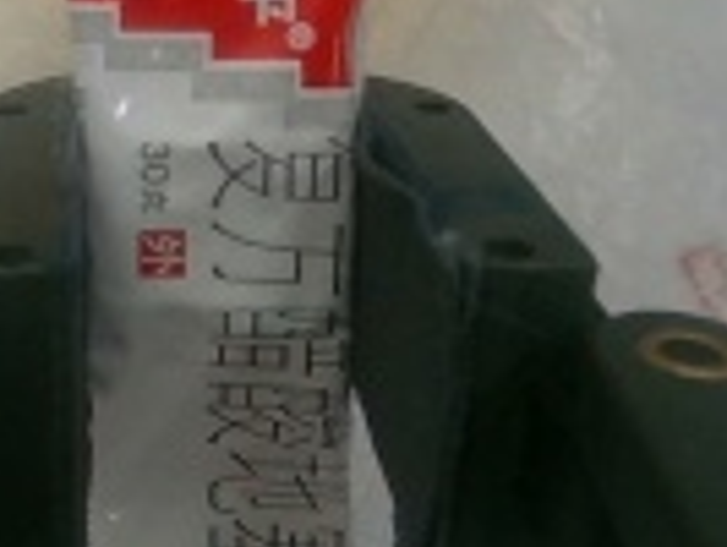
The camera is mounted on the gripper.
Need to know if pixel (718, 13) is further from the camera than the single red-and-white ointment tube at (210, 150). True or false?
True.
